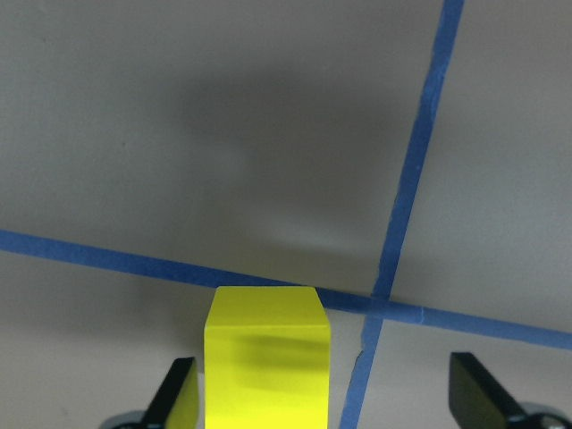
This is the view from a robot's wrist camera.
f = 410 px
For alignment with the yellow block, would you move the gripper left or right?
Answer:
left
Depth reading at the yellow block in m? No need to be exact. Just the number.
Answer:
0.16
